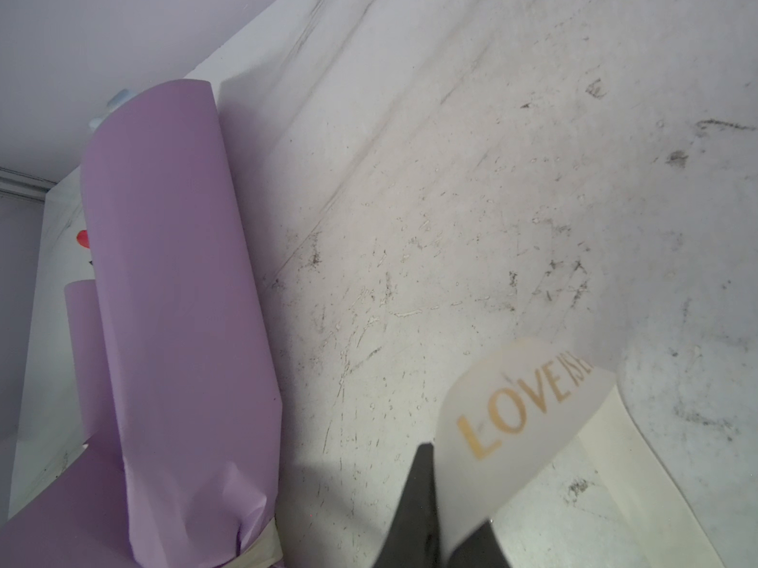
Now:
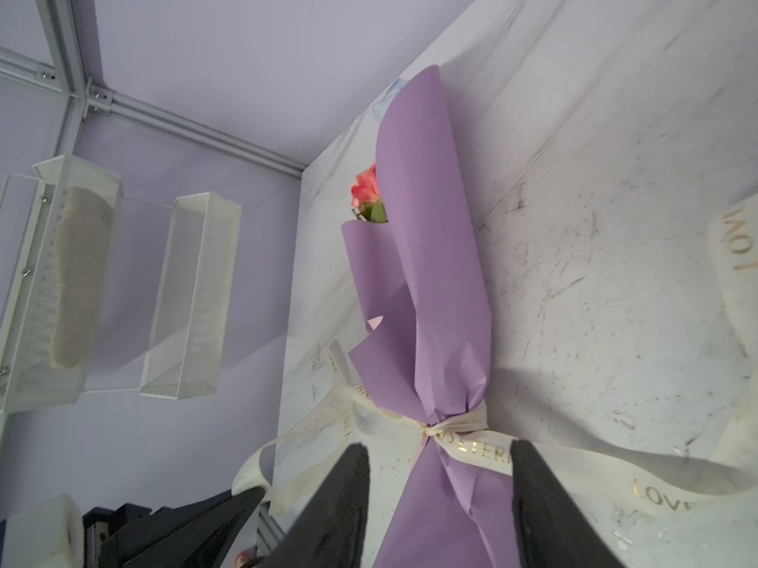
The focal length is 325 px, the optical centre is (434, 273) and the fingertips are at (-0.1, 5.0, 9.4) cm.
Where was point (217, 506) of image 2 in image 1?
out of view
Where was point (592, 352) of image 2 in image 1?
[392, 437]
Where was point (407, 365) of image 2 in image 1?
[116, 532]
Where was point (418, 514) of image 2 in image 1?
out of view
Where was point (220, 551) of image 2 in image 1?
out of view
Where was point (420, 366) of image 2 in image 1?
[138, 528]
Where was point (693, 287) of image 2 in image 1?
[476, 358]
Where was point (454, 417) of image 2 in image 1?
out of view
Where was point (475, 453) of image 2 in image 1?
out of view
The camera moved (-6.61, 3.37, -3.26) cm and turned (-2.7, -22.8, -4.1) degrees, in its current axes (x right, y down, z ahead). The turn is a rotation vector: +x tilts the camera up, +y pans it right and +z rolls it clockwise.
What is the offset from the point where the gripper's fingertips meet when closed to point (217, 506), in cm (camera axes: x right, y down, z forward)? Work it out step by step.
Match in image 1: out of view, so can't triangulate
Depth by eye ≈ 23.2 cm
Right of the camera ≈ -15.5 cm
Down from the camera ≈ 15.6 cm
Offset = (right, down, depth) − fingertips = (-15.5, 15.6, 23.2) − (-0.1, 5.0, 9.4) = (-15.4, 10.6, 13.8) cm
Between the fingers? no
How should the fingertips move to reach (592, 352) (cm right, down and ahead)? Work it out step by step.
Match in image 1: (392, 437)
Lens distortion: small
With the camera's turn undone = (392, 437) rotated by (2.7, 22.8, 4.1) degrees = (512, 423)
Disparity in x = 512 − 592 = -80 px
Pixels from centre = 512 − 434 = 78 px
Depth = (focal length × move right − pixels from centre × move ahead) / disparity = (325 × (-6.61) − 78 × (-3.26)) / (-80) = (-2148.25 − (-254.28)) / (-80) = -1893.97 / (-80) = 23.7 cm
Right of the camera ≈ 11.6 cm
Down from the camera ≈ 5.5 cm
Offset = (right, down, depth) − fingertips = (11.6, 5.5, 23.7) − (-0.1, 5.0, 9.4) = (11.7, 0.5, 14.3) cm
Between the fingers? no
